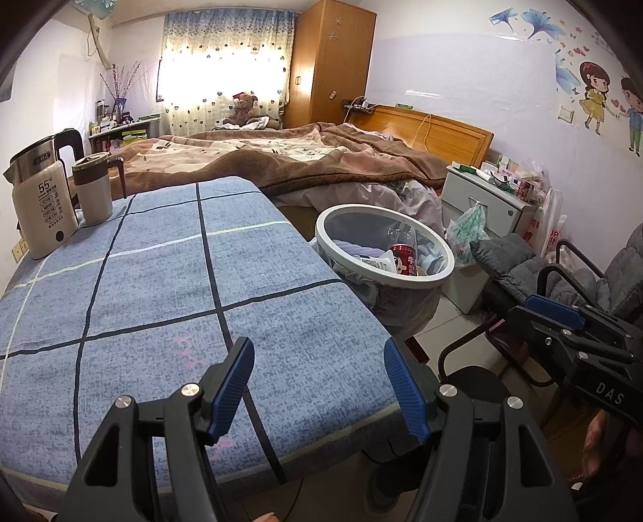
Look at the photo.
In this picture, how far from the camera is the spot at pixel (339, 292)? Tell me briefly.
It's about 0.27 m away.
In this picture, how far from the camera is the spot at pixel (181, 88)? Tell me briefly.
It's about 1.78 m away.
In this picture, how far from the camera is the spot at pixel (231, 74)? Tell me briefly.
It's about 1.92 m away.
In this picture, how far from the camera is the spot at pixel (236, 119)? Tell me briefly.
It's about 2.18 m away.
